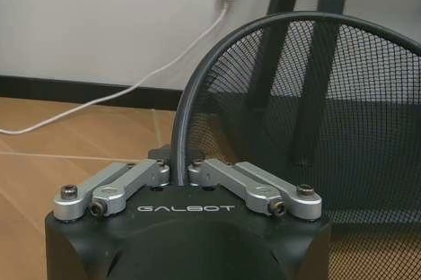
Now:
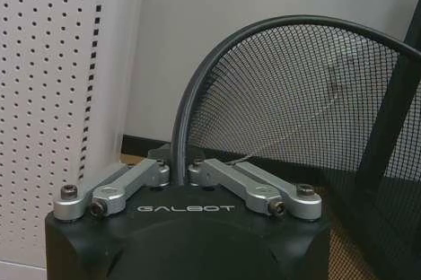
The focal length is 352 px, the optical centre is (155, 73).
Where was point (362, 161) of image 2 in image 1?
[250, 79]
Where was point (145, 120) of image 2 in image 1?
[17, 56]
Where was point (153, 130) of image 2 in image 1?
[28, 67]
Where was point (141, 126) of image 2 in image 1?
[12, 63]
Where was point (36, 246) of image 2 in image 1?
out of view
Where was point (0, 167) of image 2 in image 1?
out of view
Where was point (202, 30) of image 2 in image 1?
out of view
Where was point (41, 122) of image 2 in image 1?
out of view
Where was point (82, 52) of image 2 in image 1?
out of view
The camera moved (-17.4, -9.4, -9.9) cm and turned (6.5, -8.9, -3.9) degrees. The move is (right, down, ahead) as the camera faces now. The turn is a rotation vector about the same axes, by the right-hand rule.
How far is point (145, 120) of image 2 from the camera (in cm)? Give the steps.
In image 1: (17, 56)
Lens distortion: small
Without the rotation = (17, 56) rotated by (-6.5, 8.9, 3.9) degrees = (77, 89)
Disparity in x = 77 - 145 = -68 px
Pixels from centre = 77 - 155 = -78 px
Depth = (focal length * move right - pixels from centre * move ahead) / disparity = (352 * (-17.4) - (-78) * (-9.9)) / (-68) = (-6124.8 - 772.2) / (-68) = -6897 / (-68) = 101.4 cm
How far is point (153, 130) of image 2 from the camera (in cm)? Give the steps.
In image 1: (28, 67)
Lens distortion: small
Without the rotation = (28, 67) rotated by (-6.5, 8.9, 3.9) degrees = (86, 100)
Disparity in x = 86 - 153 = -67 px
Pixels from centre = 86 - 155 = -69 px
Depth = (focal length * move right - pixels from centre * move ahead) / disparity = (352 * (-17.4) - (-69) * (-9.9)) / (-67) = (-6124.8 - 683.1) / (-67) = -6807.9 / (-67) = 101.6 cm
